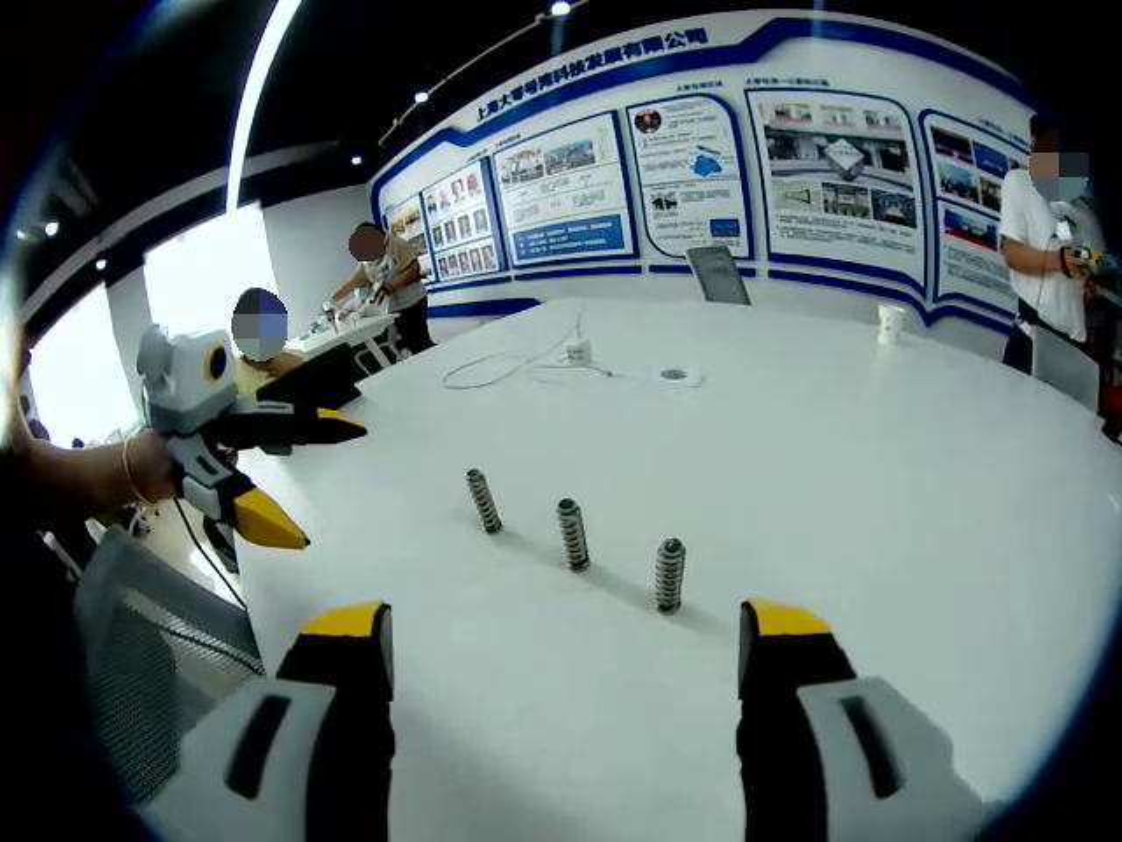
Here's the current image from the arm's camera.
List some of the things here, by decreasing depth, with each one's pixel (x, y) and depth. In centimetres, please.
- information poster board: [404, 220], 344.4 cm
- information poster board: [460, 214], 292.7 cm
- information poster board: [563, 190], 222.6 cm
- information poster board: [688, 156], 161.8 cm
- gray mesh chair: [714, 269], 124.5 cm
- white power adapter: [577, 353], 59.8 cm
- metal spring: [477, 483], 27.2 cm
- metal spring: [568, 513], 22.5 cm
- metal spring: [670, 556], 18.2 cm

